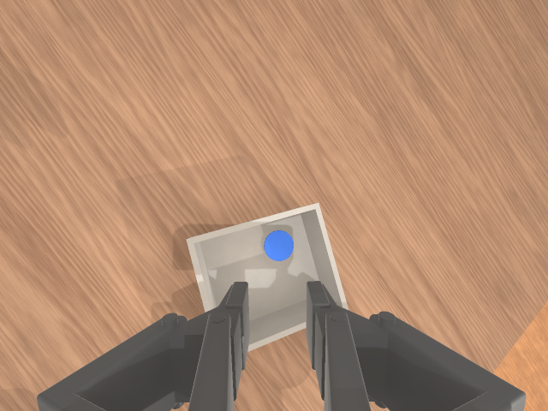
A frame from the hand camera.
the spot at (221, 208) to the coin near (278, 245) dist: 5.7 centimetres
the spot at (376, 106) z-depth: 23.2 centimetres
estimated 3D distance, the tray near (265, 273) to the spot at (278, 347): 6.2 centimetres
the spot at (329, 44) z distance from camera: 22.7 centimetres
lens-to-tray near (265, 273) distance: 18.9 centimetres
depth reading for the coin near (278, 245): 19.2 centimetres
